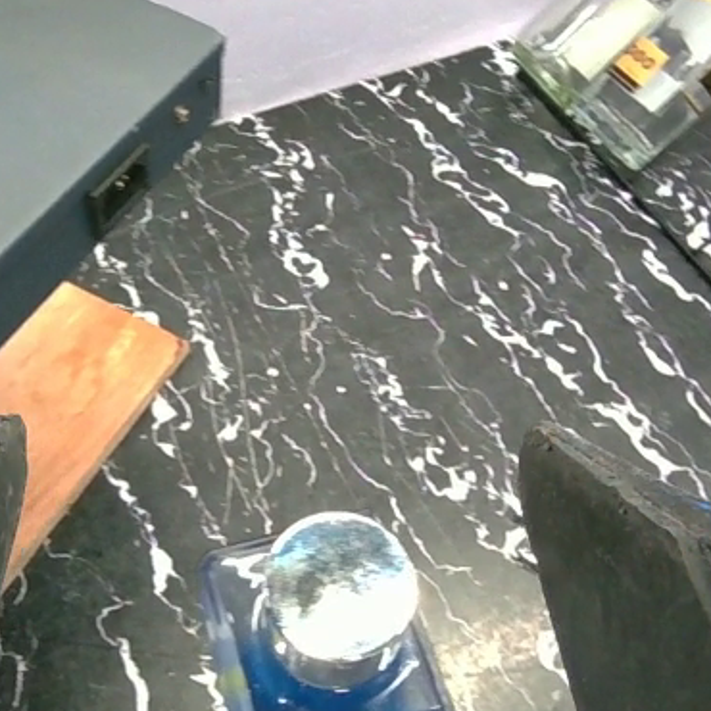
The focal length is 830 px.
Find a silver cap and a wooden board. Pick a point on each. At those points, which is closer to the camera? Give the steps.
Silver cap: at (341, 577), depth ≈ 18.1 cm
Wooden board: at (85, 362), depth ≈ 57.0 cm
Depths: 18.1 < 57.0
Closer: silver cap
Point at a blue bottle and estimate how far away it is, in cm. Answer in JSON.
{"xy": [323, 658], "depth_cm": 17.3}
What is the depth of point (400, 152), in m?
0.709
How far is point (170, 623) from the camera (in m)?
0.481
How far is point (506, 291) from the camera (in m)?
0.623
